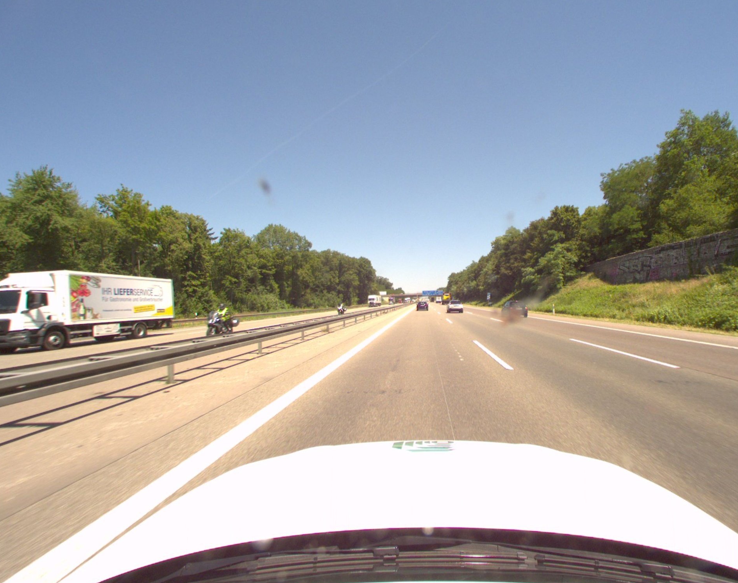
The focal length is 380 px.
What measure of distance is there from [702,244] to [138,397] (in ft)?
116

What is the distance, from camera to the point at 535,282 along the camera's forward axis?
5123 centimetres

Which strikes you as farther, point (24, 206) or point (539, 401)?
point (24, 206)

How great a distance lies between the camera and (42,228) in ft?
163

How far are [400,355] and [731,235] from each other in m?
27.9

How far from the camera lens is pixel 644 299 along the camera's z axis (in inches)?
1069

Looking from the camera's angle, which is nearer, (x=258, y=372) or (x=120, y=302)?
(x=258, y=372)

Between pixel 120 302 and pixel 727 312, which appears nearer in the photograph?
pixel 727 312

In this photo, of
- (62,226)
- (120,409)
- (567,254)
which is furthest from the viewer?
(567,254)

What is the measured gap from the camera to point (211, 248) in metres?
81.5

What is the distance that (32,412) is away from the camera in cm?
610

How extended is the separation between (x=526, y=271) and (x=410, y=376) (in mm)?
52235

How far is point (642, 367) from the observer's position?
7613 mm

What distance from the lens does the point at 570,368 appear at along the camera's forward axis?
7686 mm

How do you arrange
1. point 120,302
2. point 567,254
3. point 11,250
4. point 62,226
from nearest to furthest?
1. point 120,302
2. point 62,226
3. point 567,254
4. point 11,250

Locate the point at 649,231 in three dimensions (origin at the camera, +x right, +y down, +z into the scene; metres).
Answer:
(32.15, -6.82, 39.53)

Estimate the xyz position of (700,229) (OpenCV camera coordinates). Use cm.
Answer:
(2736, -503, 2789)

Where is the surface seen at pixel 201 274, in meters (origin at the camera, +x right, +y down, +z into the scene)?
(-29.57, -3.08, 73.65)

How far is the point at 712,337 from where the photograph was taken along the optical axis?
12.6m

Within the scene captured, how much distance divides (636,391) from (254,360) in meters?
8.80

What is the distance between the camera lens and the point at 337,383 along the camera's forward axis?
23.6 feet

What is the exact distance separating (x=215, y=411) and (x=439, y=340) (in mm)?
9962

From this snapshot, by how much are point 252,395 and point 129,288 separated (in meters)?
20.5
